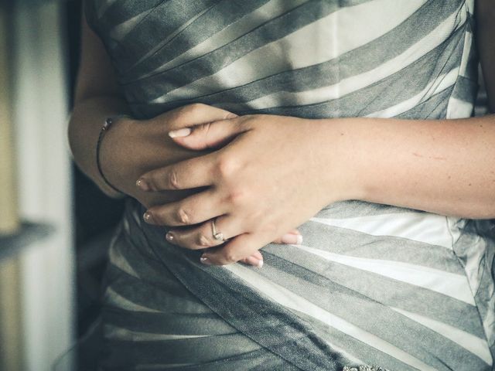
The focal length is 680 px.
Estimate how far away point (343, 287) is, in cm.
48.2
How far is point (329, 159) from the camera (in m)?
0.457
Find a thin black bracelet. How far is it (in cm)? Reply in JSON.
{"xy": [99, 143], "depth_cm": 55.0}
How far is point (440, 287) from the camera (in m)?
0.496
